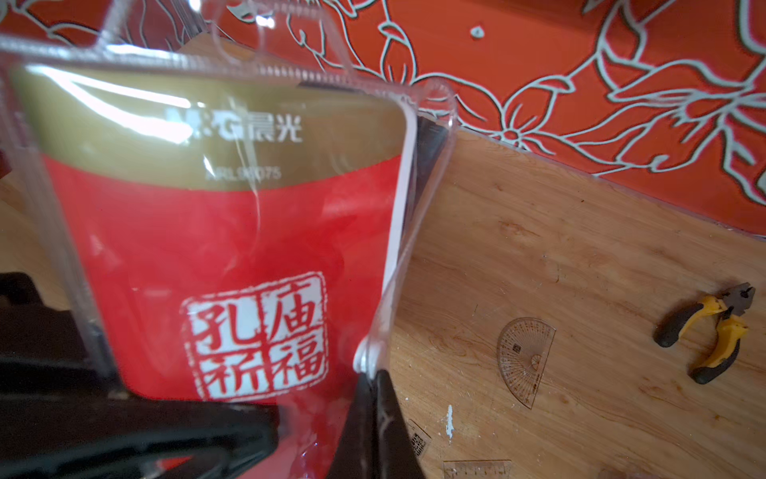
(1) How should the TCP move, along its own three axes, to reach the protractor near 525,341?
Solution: Right 185 mm, down 173 mm, forward 181 mm.
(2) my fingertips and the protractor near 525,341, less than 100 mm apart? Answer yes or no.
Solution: No.
